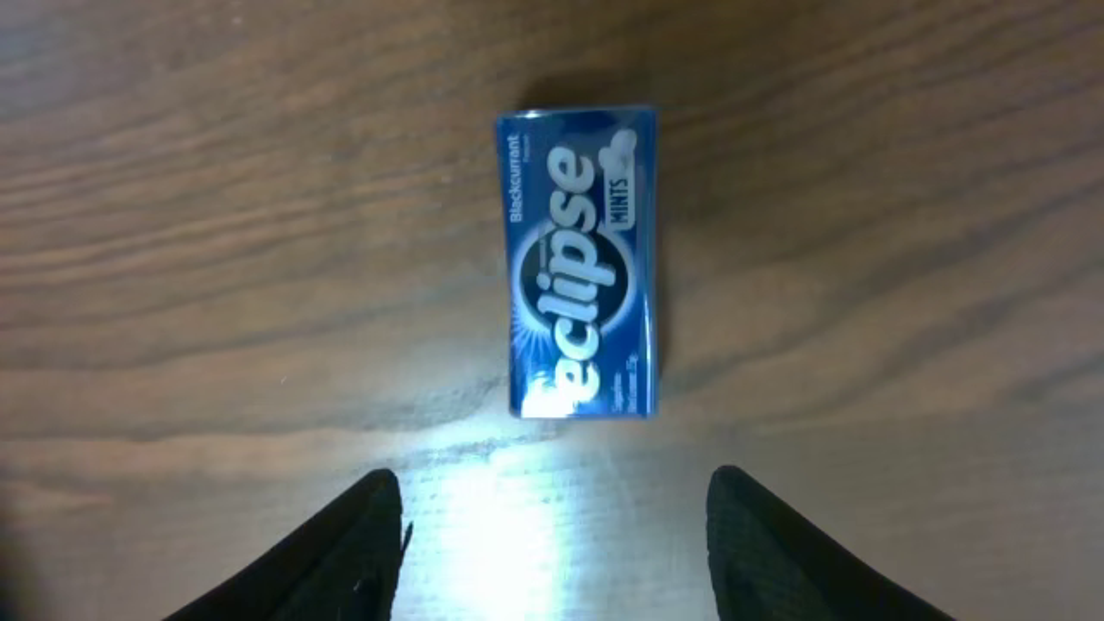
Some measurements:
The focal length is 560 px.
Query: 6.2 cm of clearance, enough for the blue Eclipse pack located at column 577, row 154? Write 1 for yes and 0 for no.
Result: 1
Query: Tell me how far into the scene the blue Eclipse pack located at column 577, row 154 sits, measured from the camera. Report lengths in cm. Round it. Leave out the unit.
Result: 13
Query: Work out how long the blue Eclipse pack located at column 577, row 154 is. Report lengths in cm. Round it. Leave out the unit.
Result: 8
